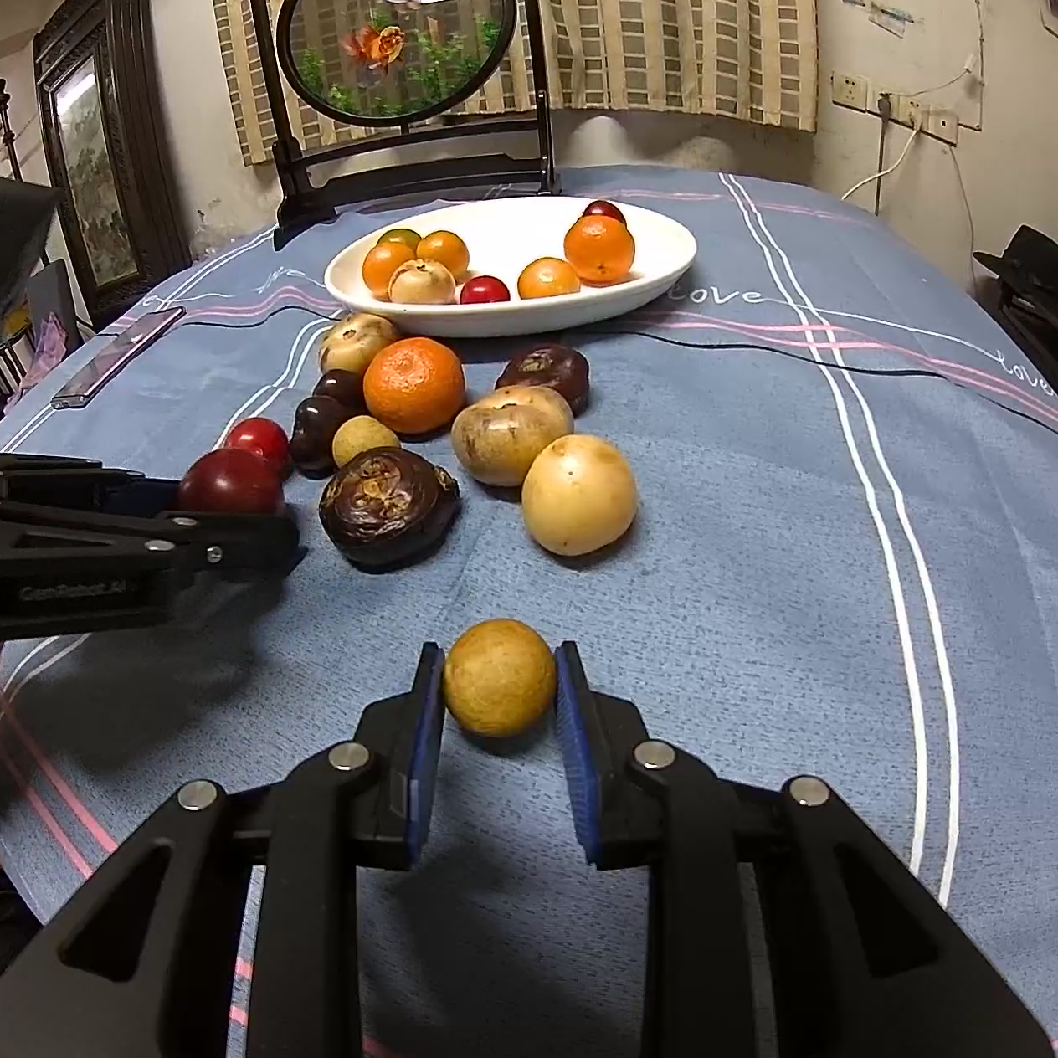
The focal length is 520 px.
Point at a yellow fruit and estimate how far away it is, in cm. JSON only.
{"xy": [498, 685], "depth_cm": 10.5}
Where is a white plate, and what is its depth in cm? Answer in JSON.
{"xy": [511, 233], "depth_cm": 38.5}
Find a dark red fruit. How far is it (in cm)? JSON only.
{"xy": [228, 482], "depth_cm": 16.0}
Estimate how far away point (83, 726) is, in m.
0.130
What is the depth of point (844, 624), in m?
0.131
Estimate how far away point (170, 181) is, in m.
1.124
